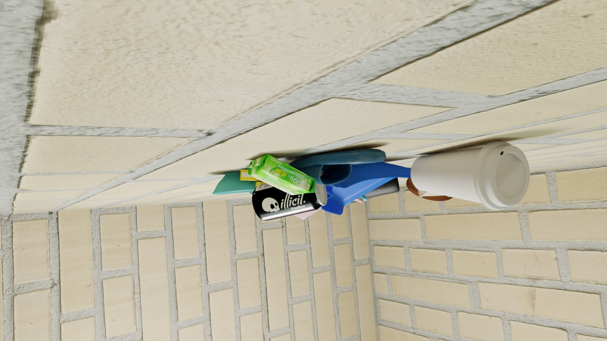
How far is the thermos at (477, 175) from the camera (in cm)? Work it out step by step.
Edges: (414, 186), (528, 164)
Real size across the view ≈ 24.0 cm
Size in the image = √((528 − 414)² + (186 − 164)²) = 116 px
Focal length ≈ 440 px
Depth = focal length × real size / size in the image = 440 × 24.0 / 116 = 91.0 cm
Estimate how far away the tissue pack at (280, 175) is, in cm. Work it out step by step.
Edges: (251, 160), (314, 191)
Real size across the view ≈ 12.7 cm
Size in the image = √((314 − 251)² + (191 − 160)²) = 70 px
Depth = focal length × real size / size in the image = 440 × 12.7 / 70 = 79.8 cm
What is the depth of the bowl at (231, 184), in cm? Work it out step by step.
Edges: (217, 184), (256, 182)
Real size across the view ≈ 9.2 cm
Size in the image = √((256 − 217)² + (184 − 182)²) = 39 px
Depth = focal length × real size / size in the image = 440 × 9.2 / 39 = 103.8 cm
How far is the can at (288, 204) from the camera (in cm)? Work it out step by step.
Edges: (252, 202), (327, 198)
Real size across the view ≈ 16.1 cm
Size in the image = √((327 − 252)² + (202 − 198)²) = 75 px
Depth = focal length × real size / size in the image = 440 × 16.1 / 75 = 94.5 cm
